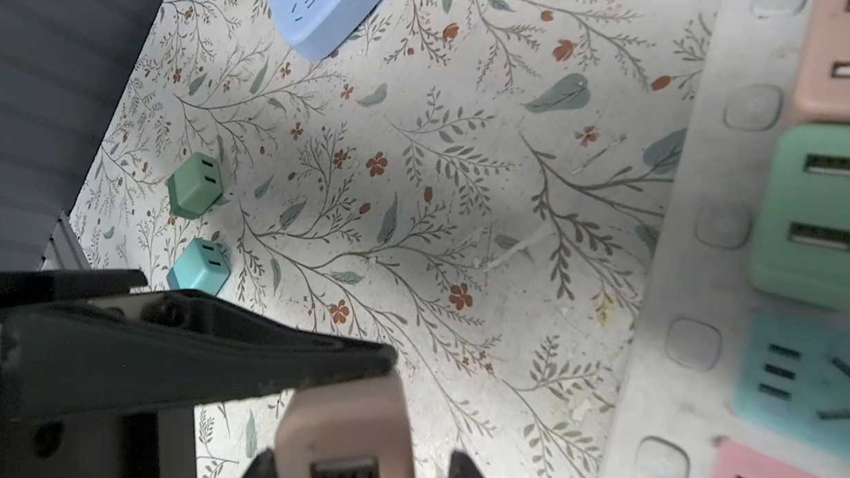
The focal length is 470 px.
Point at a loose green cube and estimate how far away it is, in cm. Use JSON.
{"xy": [193, 185], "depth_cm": 41.4}
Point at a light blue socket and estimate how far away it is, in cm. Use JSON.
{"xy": [815, 375], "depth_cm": 14.6}
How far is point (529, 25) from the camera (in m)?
0.269
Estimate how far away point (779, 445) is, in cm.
14.7
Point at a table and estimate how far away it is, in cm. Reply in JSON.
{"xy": [440, 209], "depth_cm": 27.9}
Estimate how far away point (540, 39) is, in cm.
26.2
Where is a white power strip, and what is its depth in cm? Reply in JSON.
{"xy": [678, 267], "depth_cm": 17.4}
